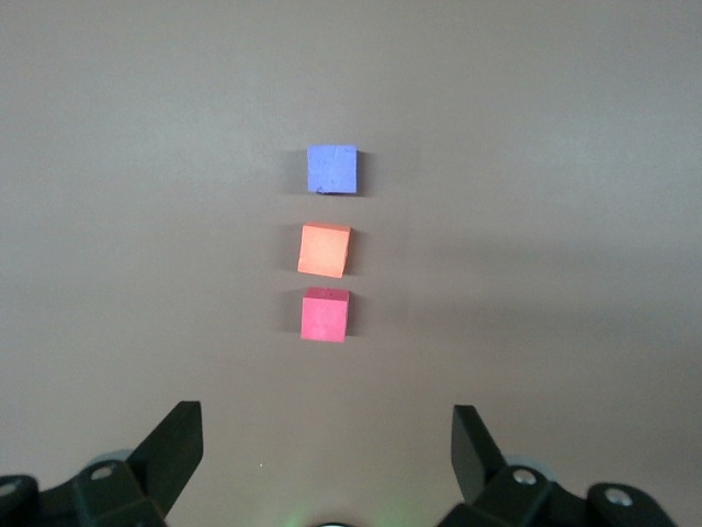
Input: What's the orange block's width, in centimetres? No need to be exact. Leave out the unit.
Output: 6
Input: Width across the blue-purple cube at (x=330, y=161), please. (Unit: centimetres) No need to be exact. Leave out the unit.
Output: 6
Input: What distance separates the pinkish-red cube at (x=325, y=306) from the camera, in centimetres? No need to be exact. Leave out the unit.
Output: 58
Input: Camera-to-blue-purple cube at (x=330, y=161) range, in centimetres? No need to be exact. Leave out the unit.
Output: 54
Input: With the gripper opened to 4 centimetres, will the pinkish-red cube at (x=325, y=306) fit between the fingers? Write 1 for yes and 0 for no.
Output: 0
